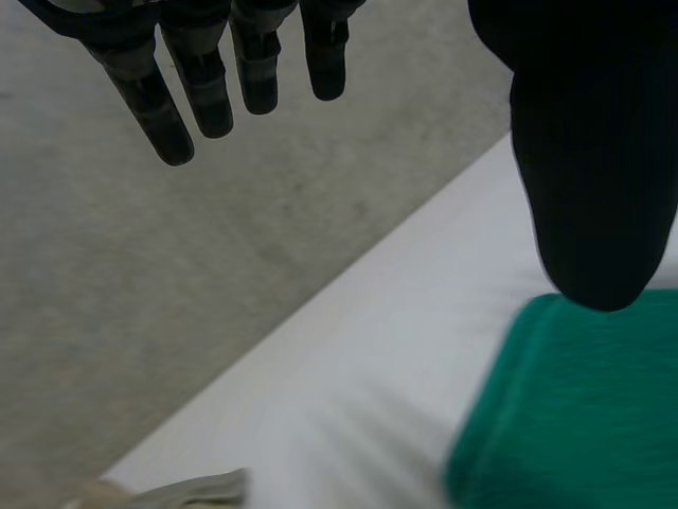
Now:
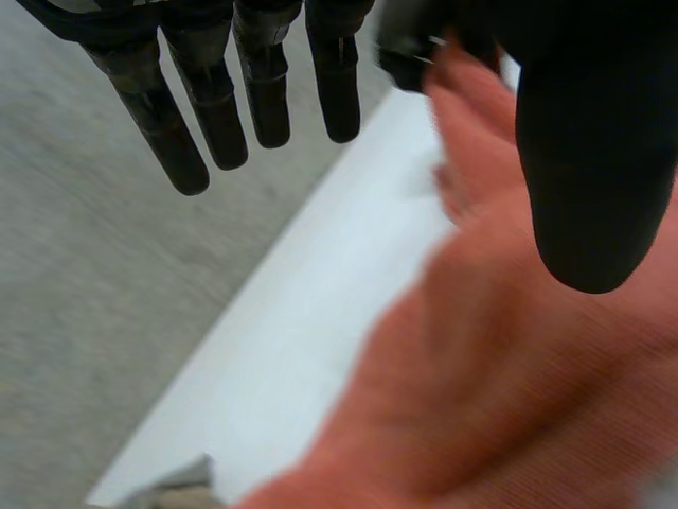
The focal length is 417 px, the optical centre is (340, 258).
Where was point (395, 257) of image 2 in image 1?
[508, 304]
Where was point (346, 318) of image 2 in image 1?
[439, 359]
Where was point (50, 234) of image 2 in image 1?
[146, 201]
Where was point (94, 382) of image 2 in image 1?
[148, 356]
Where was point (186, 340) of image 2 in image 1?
[244, 338]
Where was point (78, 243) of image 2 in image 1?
[169, 215]
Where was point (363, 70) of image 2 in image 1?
[480, 107]
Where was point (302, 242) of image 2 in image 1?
[387, 265]
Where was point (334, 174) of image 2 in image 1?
[430, 204]
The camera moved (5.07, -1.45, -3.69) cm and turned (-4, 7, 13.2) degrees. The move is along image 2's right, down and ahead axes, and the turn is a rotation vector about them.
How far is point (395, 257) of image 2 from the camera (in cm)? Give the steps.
In image 1: (508, 304)
Lens distortion: small
Without the rotation = (508, 304) rotated by (4, -7, -13.2) degrees = (454, 242)
Parallax in x = 454 - 395 = 59 px
Pixels from centre = 454 - 340 = 114 px
Depth = (focal length * move right - pixels from centre * move ahead) / parallax = (417 * 5.07 - 114 * (-3.69)) / 59 = (2114.19 - (-420.66)) / 59 = 2534.85 / 59 = 43.0 cm
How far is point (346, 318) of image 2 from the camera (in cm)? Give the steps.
In image 1: (439, 359)
Lens distortion: small
Without the rotation = (439, 359) rotated by (4, -7, -13.2) degrees = (402, 308)
Parallax in x = 402 - 346 = 56 px
Pixels from centre = 402 - 340 = 62 px
Depth = (focal length * move right - pixels from centre * move ahead) / parallax = (417 * 5.07 - 62 * (-3.69)) / 56 = (2114.19 - (-228.78)) / 56 = 2342.97 / 56 = 41.8 cm
